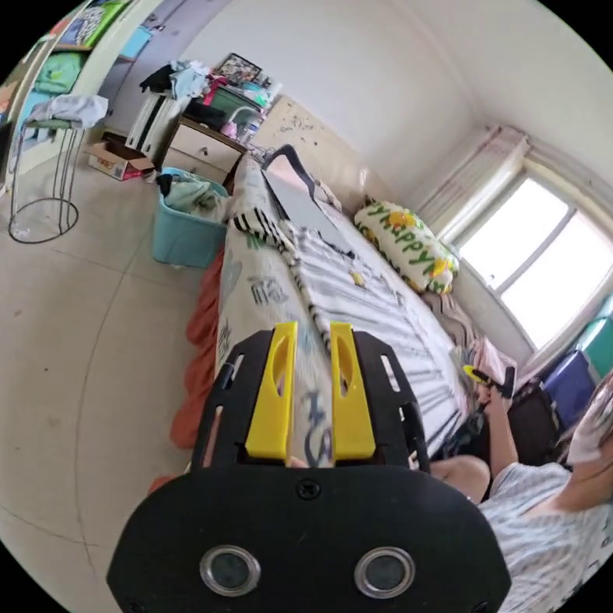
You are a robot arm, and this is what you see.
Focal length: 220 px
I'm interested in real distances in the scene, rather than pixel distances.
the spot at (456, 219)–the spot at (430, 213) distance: 32.4 cm
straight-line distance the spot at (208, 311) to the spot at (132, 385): 33.1 cm
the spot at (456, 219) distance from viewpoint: 197.5 cm
